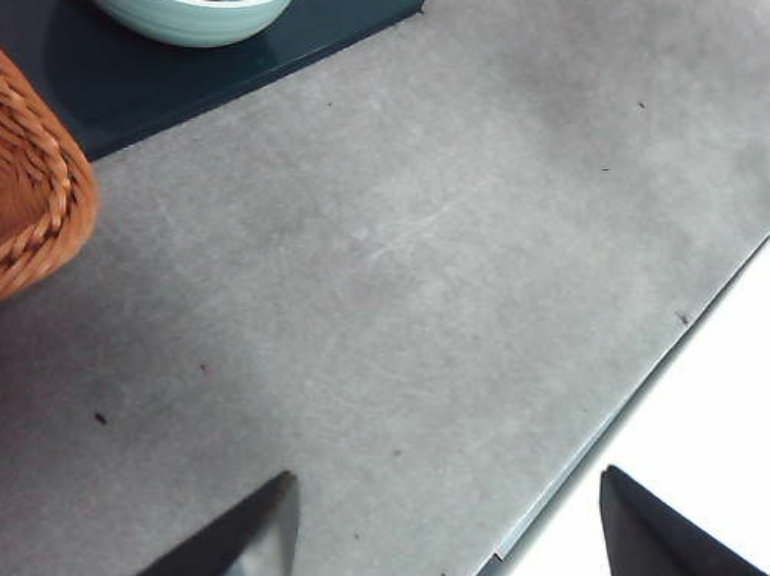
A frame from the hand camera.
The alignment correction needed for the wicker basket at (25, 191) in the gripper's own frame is 14.9 cm left and 2.9 cm up.
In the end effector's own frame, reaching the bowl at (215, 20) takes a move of 10.5 cm left, 8.8 cm up and 22.8 cm forward.
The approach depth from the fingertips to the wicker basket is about 13.7 cm.
